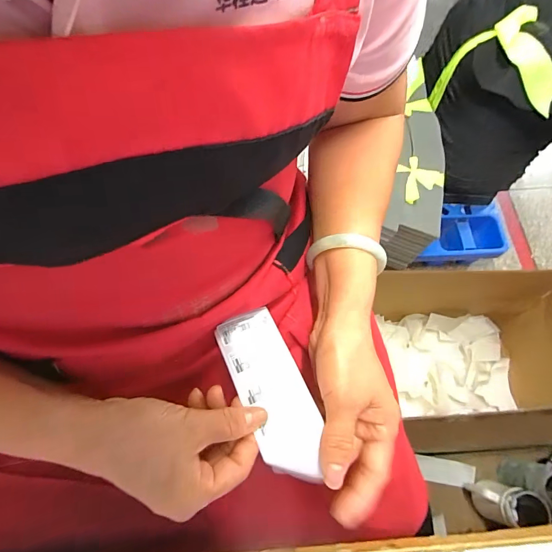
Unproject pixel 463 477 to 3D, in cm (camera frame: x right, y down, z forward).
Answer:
(42.3, 45.9, 78.7)

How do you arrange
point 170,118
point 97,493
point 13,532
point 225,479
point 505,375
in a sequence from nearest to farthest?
point 170,118 < point 225,479 < point 13,532 < point 97,493 < point 505,375

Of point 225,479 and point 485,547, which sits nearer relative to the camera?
point 225,479

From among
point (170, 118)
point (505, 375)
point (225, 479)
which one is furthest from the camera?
point (505, 375)

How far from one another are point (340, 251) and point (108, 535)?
431 millimetres

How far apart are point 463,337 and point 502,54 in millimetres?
692

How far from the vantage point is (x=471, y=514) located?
0.76m

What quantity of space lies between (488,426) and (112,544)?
3.481 feet

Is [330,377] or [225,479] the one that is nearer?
[225,479]

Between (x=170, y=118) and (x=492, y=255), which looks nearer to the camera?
(x=170, y=118)

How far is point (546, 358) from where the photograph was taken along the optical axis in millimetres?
909

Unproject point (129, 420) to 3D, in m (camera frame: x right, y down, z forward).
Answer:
(-0.094, 0.093, 0.212)

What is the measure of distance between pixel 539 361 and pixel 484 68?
726 millimetres

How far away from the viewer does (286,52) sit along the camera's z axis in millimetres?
169

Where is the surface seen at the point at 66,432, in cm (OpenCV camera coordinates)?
(-12.6, 9.4, 19.5)

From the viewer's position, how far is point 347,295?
0.925 feet

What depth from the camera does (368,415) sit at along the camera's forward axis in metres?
0.25

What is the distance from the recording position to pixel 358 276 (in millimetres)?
289

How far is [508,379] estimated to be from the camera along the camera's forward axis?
1037 millimetres

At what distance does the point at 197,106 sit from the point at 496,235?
1168 mm

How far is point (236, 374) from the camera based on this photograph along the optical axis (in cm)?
26.8

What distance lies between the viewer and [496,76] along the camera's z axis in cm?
79.6

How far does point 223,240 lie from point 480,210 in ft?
3.65
